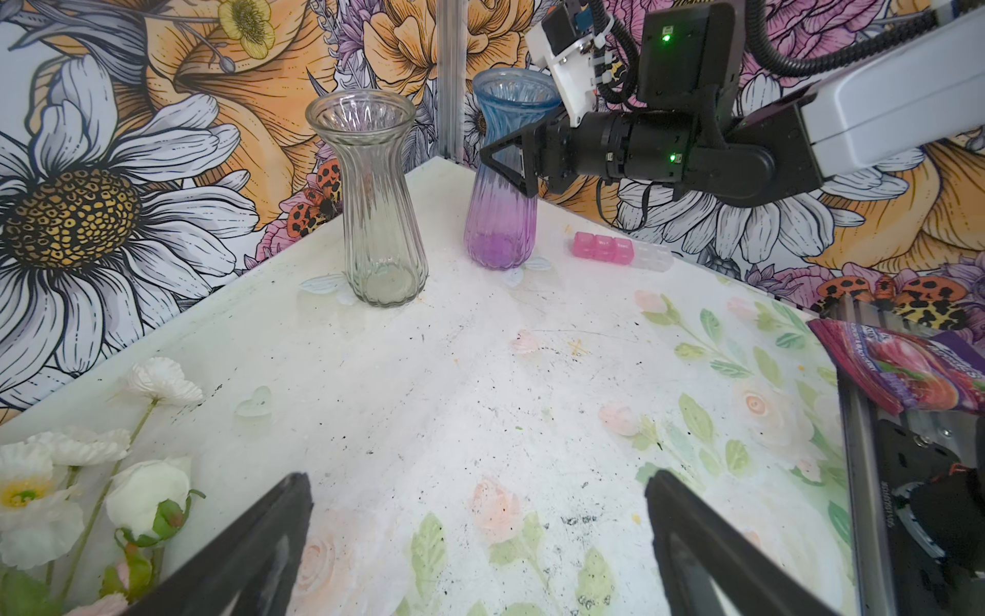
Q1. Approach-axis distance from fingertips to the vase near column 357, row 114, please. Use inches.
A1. 12.2 in forward.

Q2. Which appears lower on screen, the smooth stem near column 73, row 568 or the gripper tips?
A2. The smooth stem near column 73, row 568 is lower in the photo.

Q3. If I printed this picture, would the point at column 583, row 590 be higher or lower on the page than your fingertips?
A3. In the picture, the point at column 583, row 590 appears lower than the fingertips.

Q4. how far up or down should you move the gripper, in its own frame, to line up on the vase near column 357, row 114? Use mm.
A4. Go 85 mm up.

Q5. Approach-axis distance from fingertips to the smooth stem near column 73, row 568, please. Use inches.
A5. 3.7 in forward.

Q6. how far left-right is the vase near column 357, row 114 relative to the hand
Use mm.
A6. Just about 113 mm to the left.

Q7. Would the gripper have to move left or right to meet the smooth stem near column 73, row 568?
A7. That's left.

